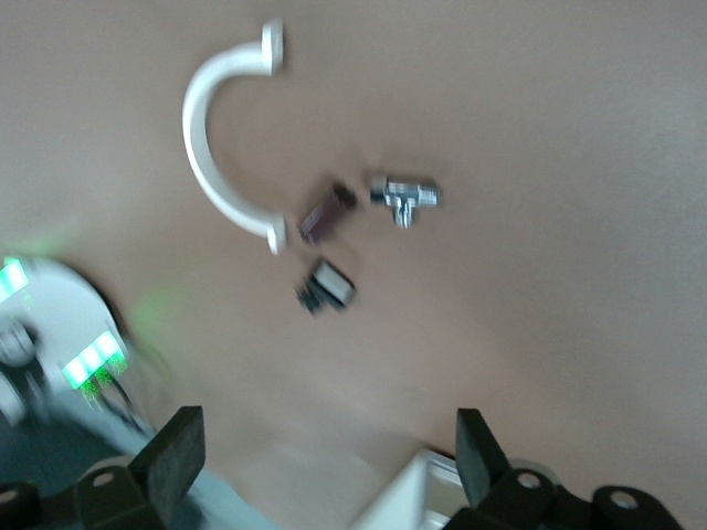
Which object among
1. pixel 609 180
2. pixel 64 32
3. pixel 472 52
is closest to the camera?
pixel 472 52

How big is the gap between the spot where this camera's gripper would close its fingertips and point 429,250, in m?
0.271

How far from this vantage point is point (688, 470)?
0.482 metres

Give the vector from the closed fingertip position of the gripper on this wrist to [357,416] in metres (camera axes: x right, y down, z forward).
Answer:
(0.011, 0.140, 0.423)

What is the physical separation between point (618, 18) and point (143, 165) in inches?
17.00

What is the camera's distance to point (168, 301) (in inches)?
22.03

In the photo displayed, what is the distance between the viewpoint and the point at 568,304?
1.321 feet

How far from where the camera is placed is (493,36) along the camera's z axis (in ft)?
0.987

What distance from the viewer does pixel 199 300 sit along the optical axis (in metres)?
0.541

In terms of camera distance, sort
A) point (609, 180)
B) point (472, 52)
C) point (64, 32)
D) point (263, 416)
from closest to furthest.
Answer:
point (472, 52) → point (609, 180) → point (64, 32) → point (263, 416)

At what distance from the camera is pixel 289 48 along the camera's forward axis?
342 mm

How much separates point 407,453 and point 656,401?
0.316m

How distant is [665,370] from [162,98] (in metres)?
0.548

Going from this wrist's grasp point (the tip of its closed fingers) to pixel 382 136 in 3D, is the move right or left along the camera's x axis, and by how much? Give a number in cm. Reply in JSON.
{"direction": "right", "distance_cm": 3.2}

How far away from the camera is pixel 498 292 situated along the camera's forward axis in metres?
0.416

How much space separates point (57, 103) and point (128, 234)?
15.2cm

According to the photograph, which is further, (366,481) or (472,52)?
(366,481)

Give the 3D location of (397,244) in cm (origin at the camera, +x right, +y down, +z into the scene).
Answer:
(3.9, -2.4, 41.7)

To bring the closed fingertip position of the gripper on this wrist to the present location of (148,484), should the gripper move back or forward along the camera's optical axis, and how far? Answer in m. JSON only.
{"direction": "back", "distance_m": 0.051}

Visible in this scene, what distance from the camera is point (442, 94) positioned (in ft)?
1.084

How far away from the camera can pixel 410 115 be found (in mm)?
346

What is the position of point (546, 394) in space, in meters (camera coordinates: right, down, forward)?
(0.210, 0.139, 0.473)

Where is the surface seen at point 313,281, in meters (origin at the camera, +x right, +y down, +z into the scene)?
(-0.045, 0.011, 0.436)

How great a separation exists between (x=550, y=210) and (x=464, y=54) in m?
0.144

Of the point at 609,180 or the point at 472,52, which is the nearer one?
the point at 472,52

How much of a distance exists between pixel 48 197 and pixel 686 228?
2.157ft

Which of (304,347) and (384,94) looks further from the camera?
(304,347)
